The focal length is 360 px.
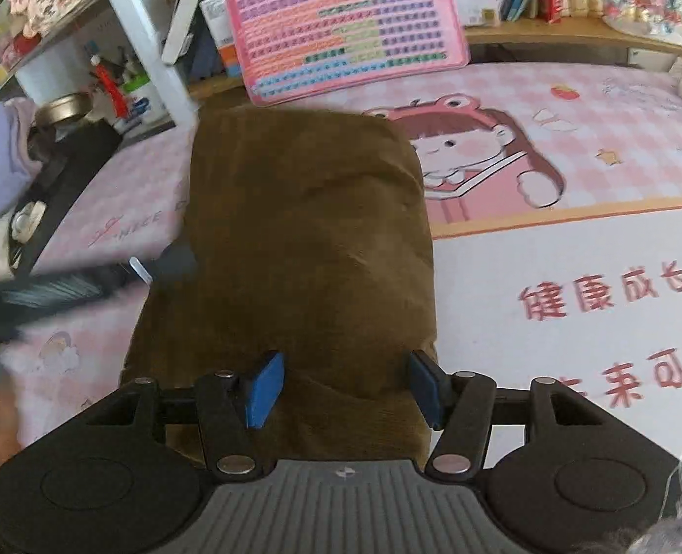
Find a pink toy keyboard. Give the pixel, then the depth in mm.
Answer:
[341, 18], 406 mm

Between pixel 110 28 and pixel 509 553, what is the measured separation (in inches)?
41.99

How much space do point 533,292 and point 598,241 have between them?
0.071 meters

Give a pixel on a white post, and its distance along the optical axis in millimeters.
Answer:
(144, 33), 410 millimeters

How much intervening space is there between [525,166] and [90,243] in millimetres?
496

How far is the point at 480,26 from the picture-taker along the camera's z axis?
1.388 ft

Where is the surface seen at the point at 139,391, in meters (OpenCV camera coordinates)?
(-0.048, 0.027, 0.075)

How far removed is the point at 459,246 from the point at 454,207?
40 mm

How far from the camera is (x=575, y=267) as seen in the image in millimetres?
204

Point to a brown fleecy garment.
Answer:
[306, 239]

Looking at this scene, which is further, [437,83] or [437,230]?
[437,83]

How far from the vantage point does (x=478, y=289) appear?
21.6cm

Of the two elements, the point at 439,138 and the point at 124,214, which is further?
the point at 124,214

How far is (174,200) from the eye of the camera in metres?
0.384

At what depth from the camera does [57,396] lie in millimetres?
249

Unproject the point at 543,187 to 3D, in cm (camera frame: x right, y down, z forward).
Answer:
(16.2, -7.1, 25.4)

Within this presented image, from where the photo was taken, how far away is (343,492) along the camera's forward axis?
0.051 meters

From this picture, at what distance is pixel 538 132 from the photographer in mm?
299

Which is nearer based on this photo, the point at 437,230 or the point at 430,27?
the point at 437,230

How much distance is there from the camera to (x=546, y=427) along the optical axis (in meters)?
0.065

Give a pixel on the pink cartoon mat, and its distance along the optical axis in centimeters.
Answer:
[600, 150], 26.5 centimeters
